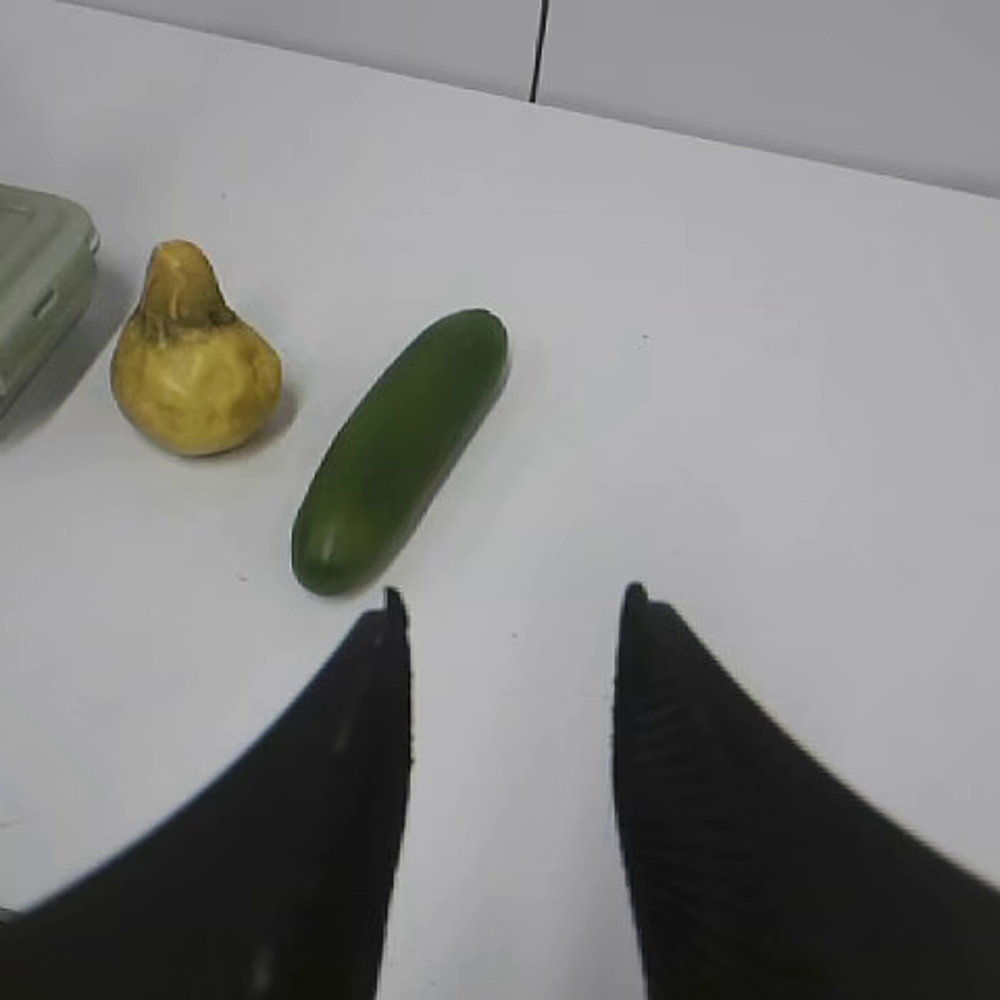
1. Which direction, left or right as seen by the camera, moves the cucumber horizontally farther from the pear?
right
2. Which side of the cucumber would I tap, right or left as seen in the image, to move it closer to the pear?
right
